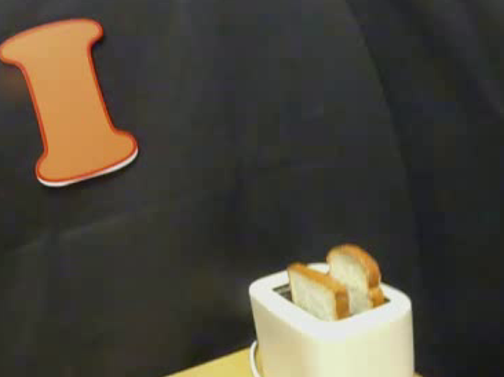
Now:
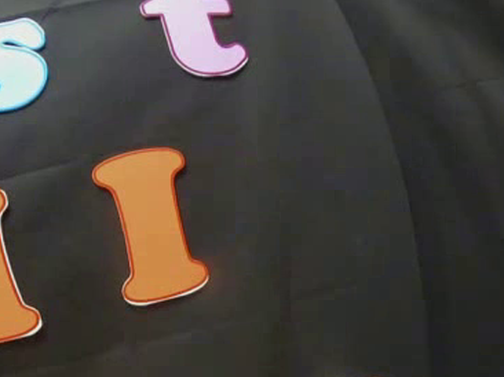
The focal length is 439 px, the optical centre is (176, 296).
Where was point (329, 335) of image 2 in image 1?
[290, 214]
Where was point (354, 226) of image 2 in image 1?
[312, 97]
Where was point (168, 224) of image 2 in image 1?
[86, 94]
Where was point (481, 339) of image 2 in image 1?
[478, 226]
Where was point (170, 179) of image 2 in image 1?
[86, 49]
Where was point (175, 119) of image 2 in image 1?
out of view
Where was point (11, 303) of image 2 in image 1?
out of view
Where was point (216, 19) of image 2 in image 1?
out of view
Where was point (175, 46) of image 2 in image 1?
out of view
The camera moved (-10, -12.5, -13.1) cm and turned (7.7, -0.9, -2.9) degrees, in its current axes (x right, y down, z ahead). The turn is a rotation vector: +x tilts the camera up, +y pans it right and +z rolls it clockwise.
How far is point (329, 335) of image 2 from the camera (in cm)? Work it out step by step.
In image 1: (290, 214)
Lens distortion: too large to triangulate
Estimated depth ≈ 86.8 cm
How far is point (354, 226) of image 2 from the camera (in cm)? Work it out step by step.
In image 1: (312, 97)
Lens distortion: too large to triangulate
Estimated depth ≈ 83.9 cm
